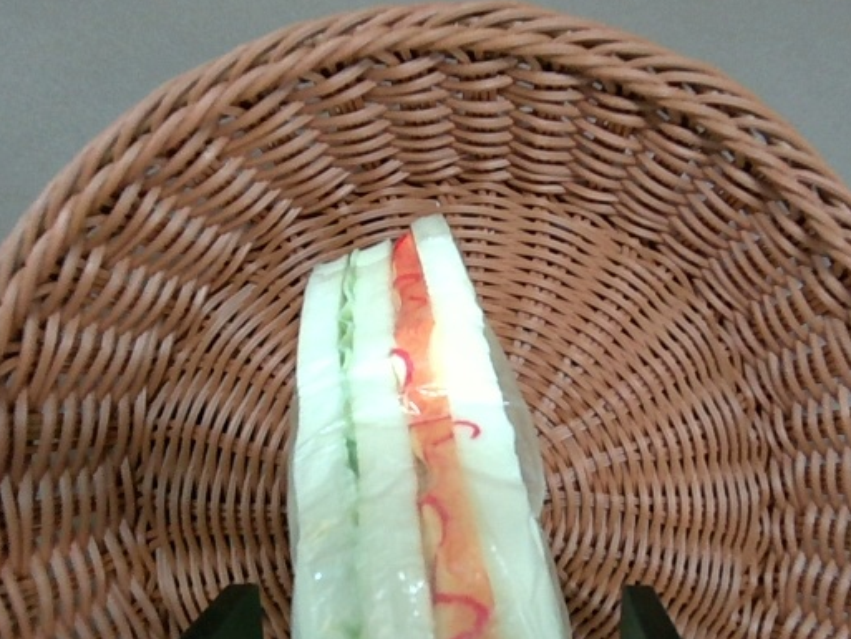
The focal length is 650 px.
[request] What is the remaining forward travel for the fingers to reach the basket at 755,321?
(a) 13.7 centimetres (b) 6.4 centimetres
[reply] (b) 6.4 centimetres
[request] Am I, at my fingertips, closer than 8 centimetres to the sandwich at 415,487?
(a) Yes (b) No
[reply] (a) Yes
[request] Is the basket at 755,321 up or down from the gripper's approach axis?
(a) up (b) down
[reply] (a) up
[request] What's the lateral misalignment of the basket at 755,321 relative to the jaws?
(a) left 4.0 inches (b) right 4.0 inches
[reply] (b) right 4.0 inches
